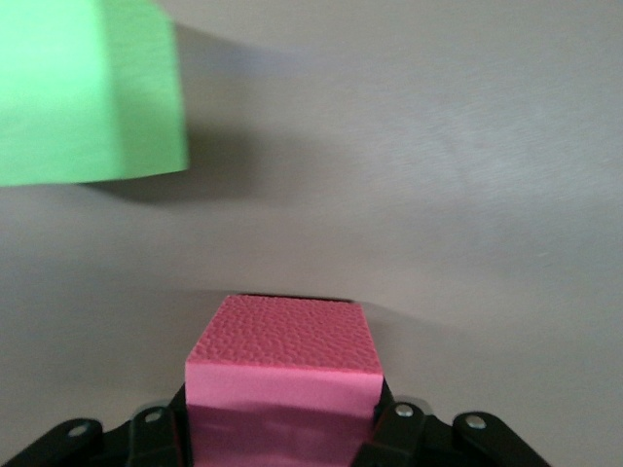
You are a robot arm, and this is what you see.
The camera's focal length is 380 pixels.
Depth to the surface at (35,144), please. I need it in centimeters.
10 centimeters
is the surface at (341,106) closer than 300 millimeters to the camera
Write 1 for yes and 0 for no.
1
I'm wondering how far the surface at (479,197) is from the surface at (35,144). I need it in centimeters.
16 centimeters
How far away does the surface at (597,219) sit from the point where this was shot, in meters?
0.17 meters
